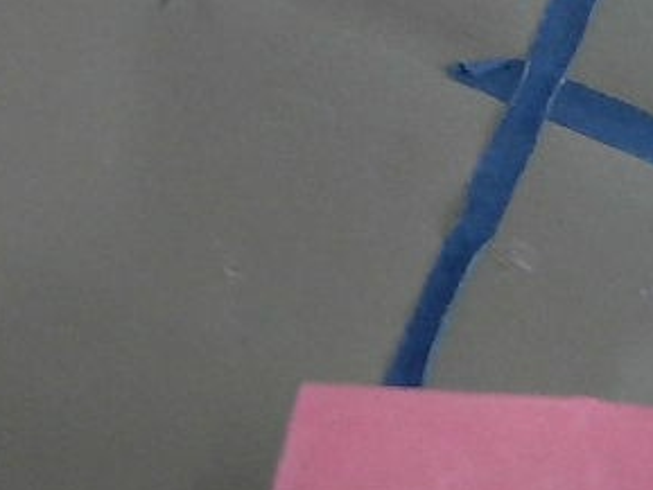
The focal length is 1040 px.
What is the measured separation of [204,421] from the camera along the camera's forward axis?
24.2cm

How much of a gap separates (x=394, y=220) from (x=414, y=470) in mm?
78

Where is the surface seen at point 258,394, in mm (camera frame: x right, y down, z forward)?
(-15, 33, 239)

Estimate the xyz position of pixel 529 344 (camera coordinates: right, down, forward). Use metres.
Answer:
(0.045, 0.022, 0.231)

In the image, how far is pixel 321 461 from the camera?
165 millimetres

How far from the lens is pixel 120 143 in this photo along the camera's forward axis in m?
0.234

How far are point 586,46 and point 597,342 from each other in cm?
6.5

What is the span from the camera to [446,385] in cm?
23.4

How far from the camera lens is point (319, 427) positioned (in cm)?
17.6

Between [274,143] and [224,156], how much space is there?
11mm

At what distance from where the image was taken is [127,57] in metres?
0.231

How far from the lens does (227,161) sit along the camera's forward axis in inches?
9.14

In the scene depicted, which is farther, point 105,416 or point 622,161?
point 105,416

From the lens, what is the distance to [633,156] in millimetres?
222

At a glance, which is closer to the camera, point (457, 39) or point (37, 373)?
point (457, 39)

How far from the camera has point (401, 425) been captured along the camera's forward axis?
0.583ft

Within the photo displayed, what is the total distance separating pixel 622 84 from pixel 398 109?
0.049m

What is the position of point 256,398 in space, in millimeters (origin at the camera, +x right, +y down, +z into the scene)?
(-15, 34, 239)

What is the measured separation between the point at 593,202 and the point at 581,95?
0.023 metres

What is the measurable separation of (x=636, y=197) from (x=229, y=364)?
9.8cm

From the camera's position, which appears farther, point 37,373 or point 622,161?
point 37,373
